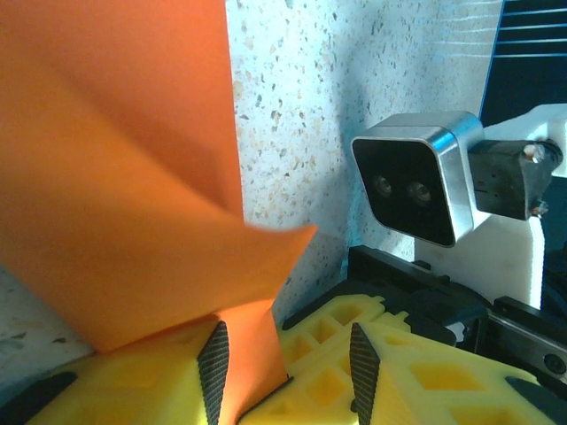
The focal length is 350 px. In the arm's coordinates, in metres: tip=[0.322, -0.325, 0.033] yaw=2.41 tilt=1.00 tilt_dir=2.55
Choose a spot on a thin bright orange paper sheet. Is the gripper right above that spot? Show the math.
Thin bright orange paper sheet: at (122, 229)
Going straight down, the gripper lands at: (246, 319)
Gap right in the image ≈ -0.031 m
Gap up in the image ≈ 0.038 m
Image right, in the arm's axes = (cos(yaw), sin(yaw)) = (cos(2.41), sin(2.41)) = (-0.744, 0.668)
Image up, in the arm's axes = (-sin(yaw), cos(yaw)) = (-0.668, -0.744)
Move = gap right · image right + gap up · image up = -0.031 · (-0.744, 0.668) + 0.038 · (-0.668, -0.744) = (-0.002, -0.049) m
Target = tip + move = (0.322, -0.325) + (-0.002, -0.049) = (0.320, -0.374) m
Distance to move = √((-0.002)² + (-0.049)²) = 0.049 m
Lined up (within 0.02 m)? 0.049 ≥ 0.02, so no
